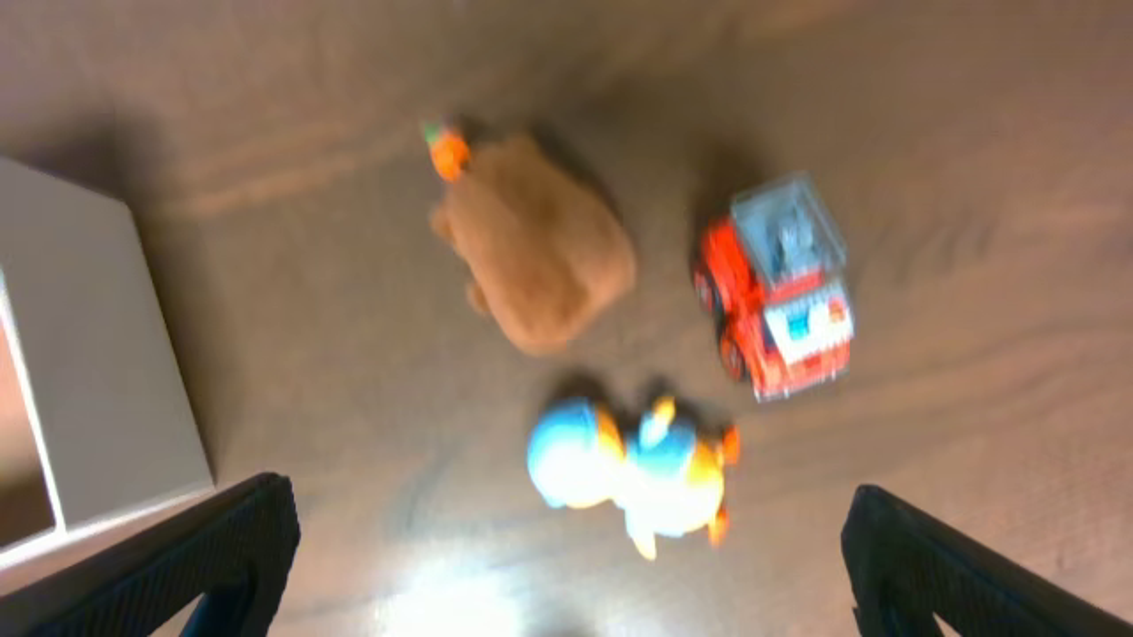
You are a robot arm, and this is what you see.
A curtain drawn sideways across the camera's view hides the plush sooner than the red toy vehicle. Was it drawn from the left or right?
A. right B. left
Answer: B. left
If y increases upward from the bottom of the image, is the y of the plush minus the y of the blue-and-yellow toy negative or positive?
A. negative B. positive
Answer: B. positive
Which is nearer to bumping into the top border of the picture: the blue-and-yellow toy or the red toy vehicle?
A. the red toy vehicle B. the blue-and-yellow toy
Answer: A. the red toy vehicle
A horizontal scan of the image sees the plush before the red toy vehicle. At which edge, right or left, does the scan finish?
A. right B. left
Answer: A. right
